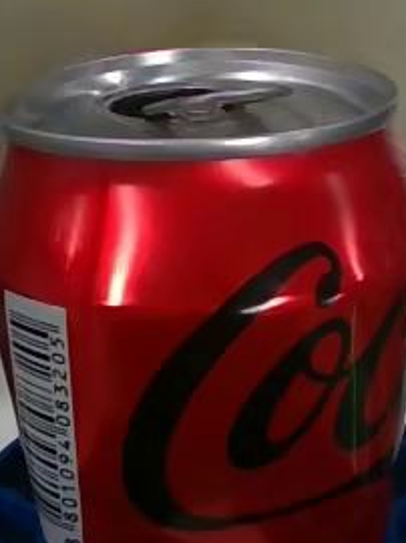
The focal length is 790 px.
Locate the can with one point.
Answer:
[212, 308]

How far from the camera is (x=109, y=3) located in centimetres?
35.7

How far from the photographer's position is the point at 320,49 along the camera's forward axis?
356 mm

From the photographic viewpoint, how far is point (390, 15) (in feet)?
0.95

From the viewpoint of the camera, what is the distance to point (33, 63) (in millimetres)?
358

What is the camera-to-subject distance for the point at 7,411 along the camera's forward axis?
462 millimetres

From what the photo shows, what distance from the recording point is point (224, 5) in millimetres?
374

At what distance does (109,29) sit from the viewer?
377 millimetres
